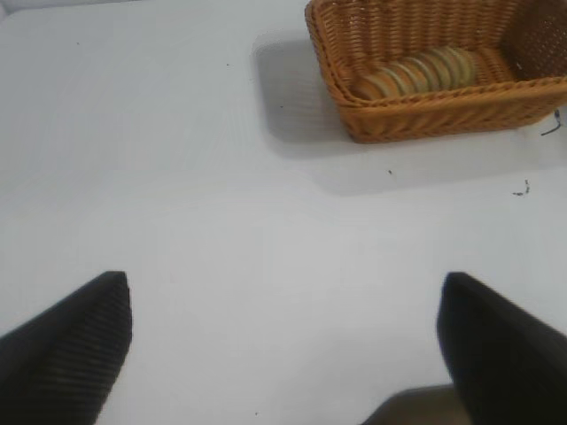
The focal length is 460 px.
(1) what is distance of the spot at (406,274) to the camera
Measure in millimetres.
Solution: 365 millimetres
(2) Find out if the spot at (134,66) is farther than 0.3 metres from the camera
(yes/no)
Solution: Yes
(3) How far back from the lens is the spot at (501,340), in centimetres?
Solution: 9 centimetres
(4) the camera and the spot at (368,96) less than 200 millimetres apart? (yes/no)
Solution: No
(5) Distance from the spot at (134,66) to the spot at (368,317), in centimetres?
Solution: 38 centimetres
